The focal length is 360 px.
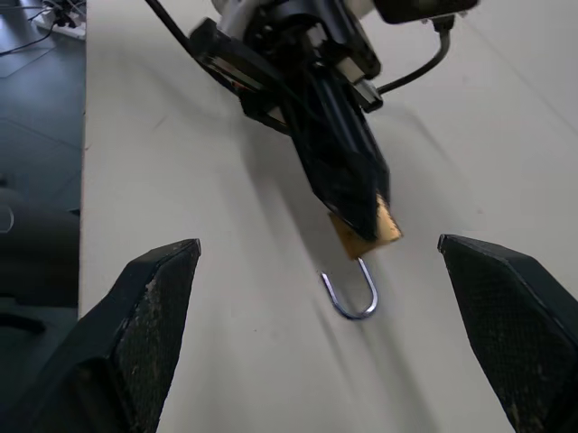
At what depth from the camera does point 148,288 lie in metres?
0.070

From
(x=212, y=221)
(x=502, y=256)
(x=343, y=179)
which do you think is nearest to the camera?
(x=502, y=256)

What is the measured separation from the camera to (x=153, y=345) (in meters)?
0.070

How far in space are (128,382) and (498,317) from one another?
0.244 feet

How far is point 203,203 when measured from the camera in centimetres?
19.9

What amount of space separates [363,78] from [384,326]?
0.122 meters

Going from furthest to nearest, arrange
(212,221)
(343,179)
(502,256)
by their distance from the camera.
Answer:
1. (212,221)
2. (343,179)
3. (502,256)

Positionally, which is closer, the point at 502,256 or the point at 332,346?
the point at 502,256

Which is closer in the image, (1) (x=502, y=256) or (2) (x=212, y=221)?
(1) (x=502, y=256)

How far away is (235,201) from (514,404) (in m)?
0.158

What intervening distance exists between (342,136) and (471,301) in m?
0.079

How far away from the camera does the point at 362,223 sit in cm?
14.6

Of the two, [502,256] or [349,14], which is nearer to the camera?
[502,256]

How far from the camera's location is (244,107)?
0.560 ft

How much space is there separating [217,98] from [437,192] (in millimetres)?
161

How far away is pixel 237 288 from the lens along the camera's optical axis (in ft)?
0.574

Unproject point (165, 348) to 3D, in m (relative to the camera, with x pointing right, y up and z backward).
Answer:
(-0.026, -0.029, -0.076)

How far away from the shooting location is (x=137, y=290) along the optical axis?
6.8 cm

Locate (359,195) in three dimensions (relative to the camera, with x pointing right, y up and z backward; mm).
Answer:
(30, 8, -141)

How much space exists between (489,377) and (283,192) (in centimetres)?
14.8

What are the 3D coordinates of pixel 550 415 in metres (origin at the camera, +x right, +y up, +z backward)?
(0.046, -0.035, -0.061)

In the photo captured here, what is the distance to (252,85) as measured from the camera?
15.7 centimetres

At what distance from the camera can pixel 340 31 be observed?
0.143m
